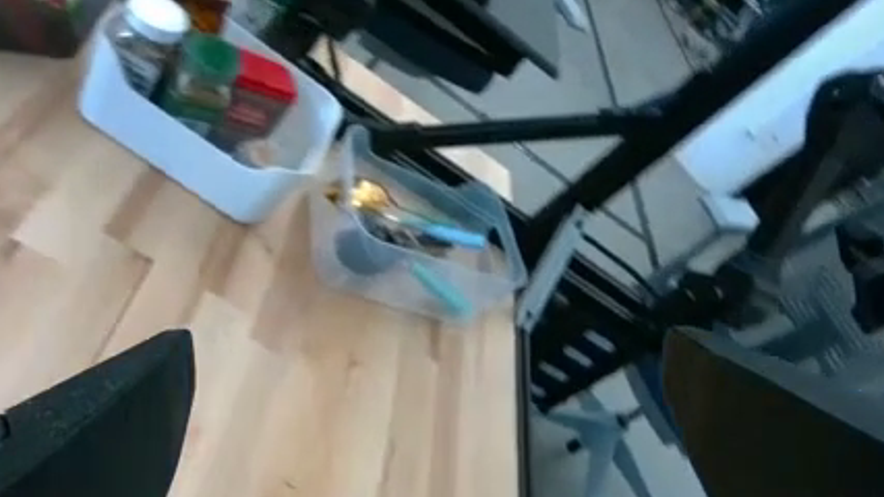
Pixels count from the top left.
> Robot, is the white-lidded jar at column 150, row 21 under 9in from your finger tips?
no
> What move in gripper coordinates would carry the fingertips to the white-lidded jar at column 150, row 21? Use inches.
6.7in left, 1.5in up, 16.2in forward
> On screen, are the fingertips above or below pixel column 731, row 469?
above
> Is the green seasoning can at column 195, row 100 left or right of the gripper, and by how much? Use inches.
5.7in left
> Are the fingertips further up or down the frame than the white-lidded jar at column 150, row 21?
down
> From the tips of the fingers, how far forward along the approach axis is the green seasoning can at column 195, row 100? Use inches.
16.7in
